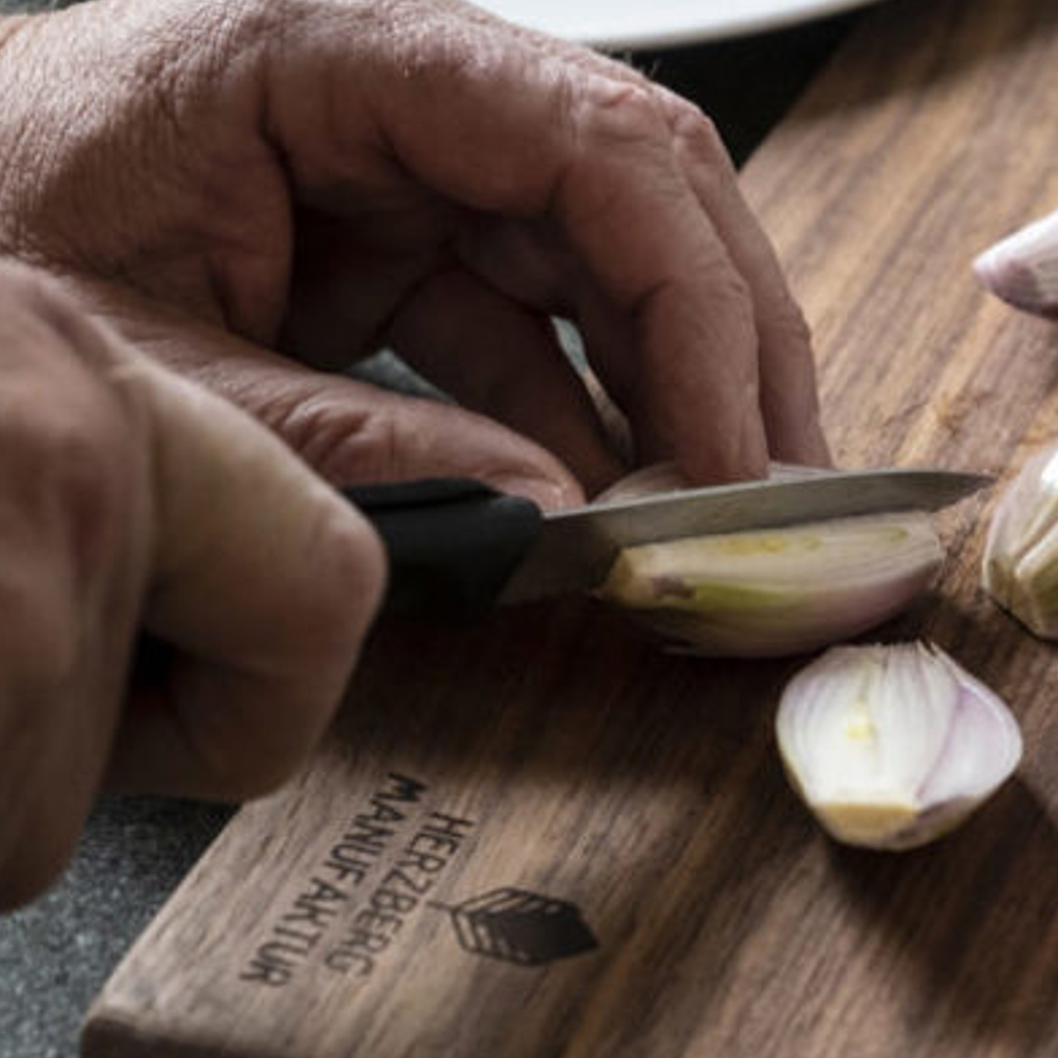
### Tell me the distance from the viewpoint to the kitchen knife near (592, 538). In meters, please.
From where the picture was taken, the kitchen knife near (592, 538) is about 0.592 meters away.

